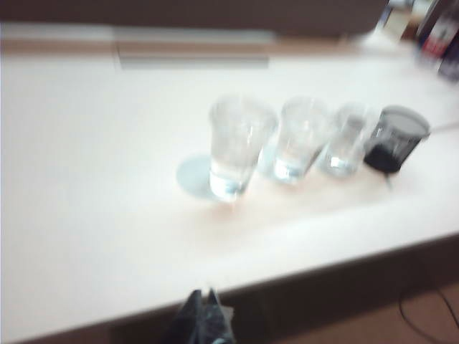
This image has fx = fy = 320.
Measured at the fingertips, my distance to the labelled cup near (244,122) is 36 centimetres.
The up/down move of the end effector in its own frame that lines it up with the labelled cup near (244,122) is 7 centimetres down.
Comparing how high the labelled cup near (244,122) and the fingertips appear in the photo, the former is higher.
